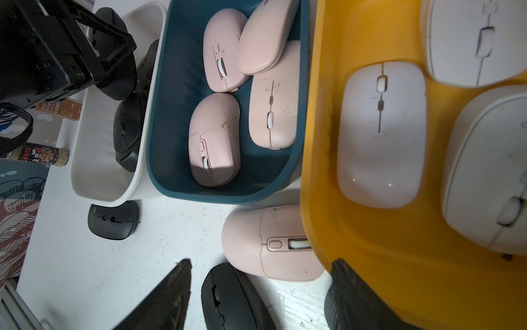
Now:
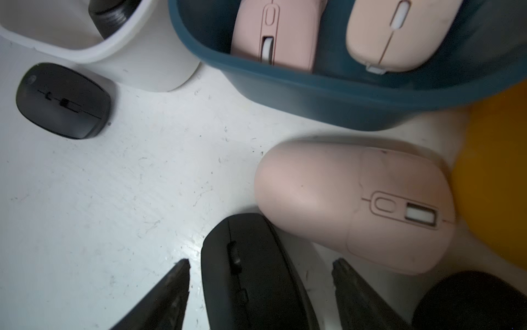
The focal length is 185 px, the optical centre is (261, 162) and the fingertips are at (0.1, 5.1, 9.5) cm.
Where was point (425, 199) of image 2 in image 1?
[300, 233]
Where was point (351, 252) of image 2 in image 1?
[269, 276]
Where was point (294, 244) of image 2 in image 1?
[253, 278]
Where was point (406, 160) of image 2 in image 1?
[288, 210]
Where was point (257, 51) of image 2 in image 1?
[201, 165]
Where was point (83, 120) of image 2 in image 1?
[125, 226]
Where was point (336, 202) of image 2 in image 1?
[250, 250]
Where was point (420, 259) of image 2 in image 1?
[310, 270]
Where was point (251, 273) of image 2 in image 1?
[225, 303]
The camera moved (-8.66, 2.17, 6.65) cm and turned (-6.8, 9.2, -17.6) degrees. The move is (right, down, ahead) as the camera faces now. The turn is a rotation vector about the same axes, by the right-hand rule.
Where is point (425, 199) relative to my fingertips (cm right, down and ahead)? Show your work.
Same point in image 1: (300, 233)
Lens distortion: small
With the camera's turn undone = (300, 233) rotated by (6.8, -9.2, 17.6) degrees = (251, 212)
Disparity in x = 251 - 425 = -174 px
Pixels from centre = 251 - 261 = -10 px
Depth = (focal length * move right - pixels from centre * move ahead) / disparity = (185 * (-8.66) - (-10) * 6.65) / (-174) = (-1602.1 - (-66.5)) / (-174) = -1535.6 / (-174) = 8.8 cm
Right of the camera ~ 7.8 cm
Down from the camera ~ 1.6 cm
Offset = (right, down, depth) - fingertips = (7.8, 1.6, 8.8) - (0.1, 5.1, 9.5) = (7.7, -3.5, -0.7) cm
Between the fingers? no
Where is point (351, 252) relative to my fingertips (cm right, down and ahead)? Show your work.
Same point in image 1: (269, 276)
Lens distortion: small
With the camera's turn undone = (269, 276) rotated by (6.8, -9.2, 17.6) degrees = (210, 243)
Disparity in x = 210 - 351 = -141 px
Pixels from centre = 210 - 261 = -51 px
Depth = (focal length * move right - pixels from centre * move ahead) / disparity = (185 * (-8.66) - (-51) * 6.65) / (-141) = (-1602.1 - (-339.15)) / (-141) = -1262.95 / (-141) = 9.0 cm
Right of the camera ~ 4.4 cm
Down from the camera ~ 4.0 cm
Offset = (right, down, depth) - fingertips = (4.4, 4.0, 9.0) - (0.1, 5.1, 9.5) = (4.3, -1.1, -0.5) cm
Between the fingers? maybe
